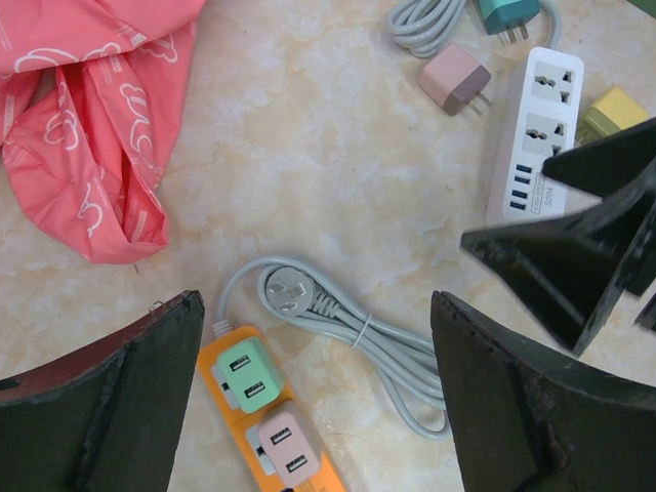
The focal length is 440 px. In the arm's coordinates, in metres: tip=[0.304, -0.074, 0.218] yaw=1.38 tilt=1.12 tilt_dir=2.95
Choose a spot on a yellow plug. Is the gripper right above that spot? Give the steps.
Yellow plug: at (614, 113)
Spot straight below the gripper: (312, 336)
Offset right in the image ≈ 0.249 m
Offset up in the image ≈ 0.181 m
Image right, in the arm's axes = (cos(yaw), sin(yaw)) = (cos(1.38), sin(1.38)) = (0.190, 0.982)
Image up, in the arm's axes = (-sin(yaw), cos(yaw)) = (-0.982, 0.190)
Move = offset right × image right + offset up × image up = 0.249 × (0.190, 0.982) + 0.181 × (-0.982, 0.190) = (-0.130, 0.279) m
New position = tip + move = (0.304, -0.074) + (-0.130, 0.279) = (0.174, 0.205) m
Distance to move = √((-0.130)² + 0.279²) = 0.308 m
Lined up (within 0.02 m)? 0.308 ≥ 0.02, so no
